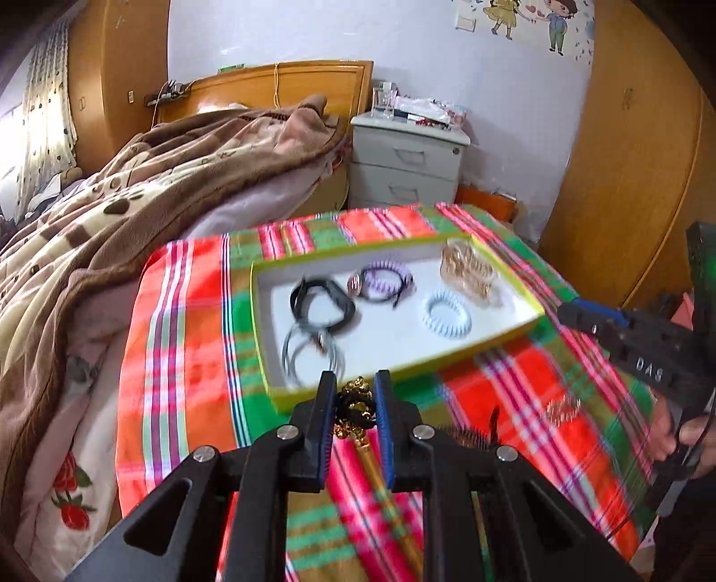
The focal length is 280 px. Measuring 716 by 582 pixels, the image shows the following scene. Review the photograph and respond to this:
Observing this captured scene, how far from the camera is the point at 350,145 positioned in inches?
33.98

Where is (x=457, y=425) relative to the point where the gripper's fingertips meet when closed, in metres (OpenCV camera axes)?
(0.081, 0.058, 0.061)

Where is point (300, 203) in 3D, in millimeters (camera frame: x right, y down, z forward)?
(-144, -285, 701)

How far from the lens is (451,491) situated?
5.1 centimetres

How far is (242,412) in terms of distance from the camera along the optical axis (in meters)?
0.189

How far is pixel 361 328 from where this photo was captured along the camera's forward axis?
255 millimetres

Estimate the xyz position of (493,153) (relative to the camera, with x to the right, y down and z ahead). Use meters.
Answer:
(0.684, -0.755, 1.069)

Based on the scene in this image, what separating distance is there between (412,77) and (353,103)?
328 mm

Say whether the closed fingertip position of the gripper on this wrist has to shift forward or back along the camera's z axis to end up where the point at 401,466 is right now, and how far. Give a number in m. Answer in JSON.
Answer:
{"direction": "back", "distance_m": 0.065}

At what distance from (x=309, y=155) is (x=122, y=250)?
1.665 ft

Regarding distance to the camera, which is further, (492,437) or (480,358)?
(480,358)

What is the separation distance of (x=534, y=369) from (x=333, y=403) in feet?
0.771

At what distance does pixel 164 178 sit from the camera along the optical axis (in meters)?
0.618

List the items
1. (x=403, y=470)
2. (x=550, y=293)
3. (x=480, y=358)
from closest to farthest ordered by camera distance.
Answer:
1. (x=403, y=470)
2. (x=480, y=358)
3. (x=550, y=293)

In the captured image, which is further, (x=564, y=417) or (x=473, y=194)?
(x=473, y=194)

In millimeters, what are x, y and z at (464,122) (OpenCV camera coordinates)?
(526, -886, 1021)

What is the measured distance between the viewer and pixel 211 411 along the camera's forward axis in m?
0.185

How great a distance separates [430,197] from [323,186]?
0.379 metres

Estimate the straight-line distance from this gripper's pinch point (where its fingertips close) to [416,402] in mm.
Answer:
100

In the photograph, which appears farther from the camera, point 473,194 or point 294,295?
point 473,194

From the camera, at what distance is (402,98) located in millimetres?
869

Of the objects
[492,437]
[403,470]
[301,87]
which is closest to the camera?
[403,470]

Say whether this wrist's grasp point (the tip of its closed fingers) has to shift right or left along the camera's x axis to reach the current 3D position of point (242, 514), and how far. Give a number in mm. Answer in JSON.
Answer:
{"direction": "left", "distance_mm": 24}

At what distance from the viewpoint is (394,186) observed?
908mm

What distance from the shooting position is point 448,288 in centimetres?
30.3

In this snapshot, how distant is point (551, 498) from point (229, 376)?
0.228 meters

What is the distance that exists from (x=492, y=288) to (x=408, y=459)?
29.7 centimetres
